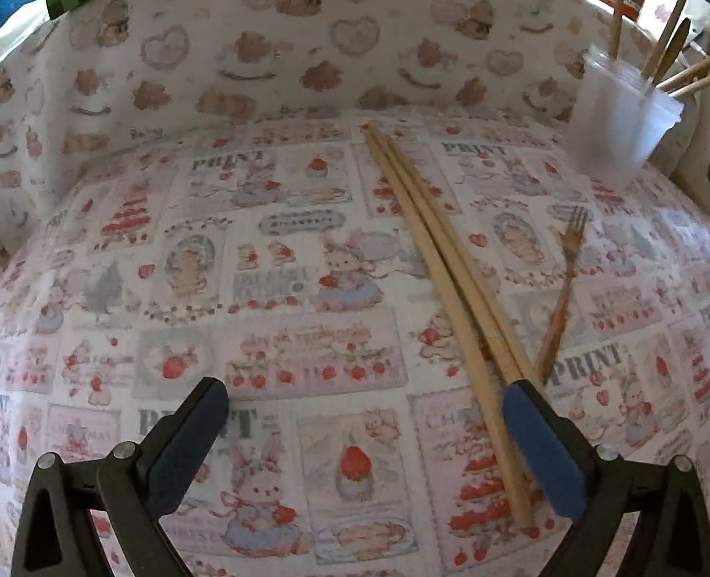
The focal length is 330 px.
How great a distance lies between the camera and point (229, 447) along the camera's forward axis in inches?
4.13

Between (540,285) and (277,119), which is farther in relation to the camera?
(277,119)

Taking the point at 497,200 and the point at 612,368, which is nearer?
the point at 612,368

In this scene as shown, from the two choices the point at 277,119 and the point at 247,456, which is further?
the point at 277,119

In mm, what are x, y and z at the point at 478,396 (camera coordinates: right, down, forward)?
(49, 43, 118)

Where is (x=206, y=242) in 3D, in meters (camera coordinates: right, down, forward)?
(-0.078, -0.024, 0.157)

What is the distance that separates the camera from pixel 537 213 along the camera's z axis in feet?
0.583

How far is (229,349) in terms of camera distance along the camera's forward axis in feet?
0.415

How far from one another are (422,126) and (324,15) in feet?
0.372

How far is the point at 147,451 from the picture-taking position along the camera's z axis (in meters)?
0.064

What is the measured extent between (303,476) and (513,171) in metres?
0.222

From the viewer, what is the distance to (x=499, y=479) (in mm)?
100

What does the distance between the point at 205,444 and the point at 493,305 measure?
0.129m

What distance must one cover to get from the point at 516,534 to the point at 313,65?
293mm

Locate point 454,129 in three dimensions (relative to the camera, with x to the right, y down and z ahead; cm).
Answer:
(7.8, -12.4, 22.6)

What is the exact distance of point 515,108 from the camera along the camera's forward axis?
0.831 feet

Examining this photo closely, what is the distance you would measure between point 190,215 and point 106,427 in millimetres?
122

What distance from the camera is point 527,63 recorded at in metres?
0.210

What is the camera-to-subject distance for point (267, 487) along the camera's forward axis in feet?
0.322

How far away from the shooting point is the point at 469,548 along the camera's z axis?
0.279ft

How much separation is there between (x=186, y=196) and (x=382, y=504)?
0.192 meters

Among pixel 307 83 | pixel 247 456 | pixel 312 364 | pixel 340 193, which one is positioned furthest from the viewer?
pixel 307 83

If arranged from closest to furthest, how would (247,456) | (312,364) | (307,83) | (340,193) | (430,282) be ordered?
1. (247,456)
2. (312,364)
3. (430,282)
4. (340,193)
5. (307,83)
